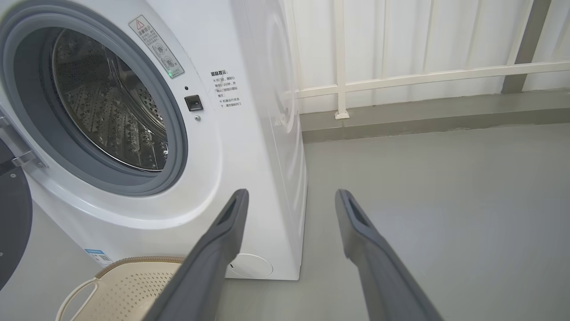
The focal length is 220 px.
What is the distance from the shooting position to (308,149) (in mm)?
1072

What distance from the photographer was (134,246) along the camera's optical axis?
1.695 ft

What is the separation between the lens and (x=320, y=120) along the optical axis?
44.87 inches

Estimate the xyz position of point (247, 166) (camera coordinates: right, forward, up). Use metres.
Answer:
(-0.059, 0.343, -0.010)

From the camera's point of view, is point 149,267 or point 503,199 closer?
point 149,267

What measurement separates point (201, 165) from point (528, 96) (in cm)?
142.5

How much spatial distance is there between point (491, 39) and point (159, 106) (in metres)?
1.299

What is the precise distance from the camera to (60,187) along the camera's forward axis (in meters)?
0.458

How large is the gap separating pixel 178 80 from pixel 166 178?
192 millimetres

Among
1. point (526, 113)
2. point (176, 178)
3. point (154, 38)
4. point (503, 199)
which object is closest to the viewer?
point (154, 38)

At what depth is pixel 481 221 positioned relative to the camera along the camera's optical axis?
1.820 ft

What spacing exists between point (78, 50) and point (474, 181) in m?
1.174

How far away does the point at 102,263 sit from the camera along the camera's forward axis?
593 millimetres

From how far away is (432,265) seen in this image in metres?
0.489

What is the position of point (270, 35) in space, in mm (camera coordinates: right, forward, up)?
(-25, 377, 217)

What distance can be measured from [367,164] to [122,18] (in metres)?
0.829

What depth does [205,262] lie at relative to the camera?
0.064 metres

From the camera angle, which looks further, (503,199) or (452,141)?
(452,141)

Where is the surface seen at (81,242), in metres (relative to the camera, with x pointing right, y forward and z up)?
(-0.528, 0.545, -0.214)

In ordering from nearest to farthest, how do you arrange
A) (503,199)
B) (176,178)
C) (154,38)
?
(154,38) → (176,178) → (503,199)

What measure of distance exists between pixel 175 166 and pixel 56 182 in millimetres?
314

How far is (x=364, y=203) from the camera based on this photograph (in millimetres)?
701
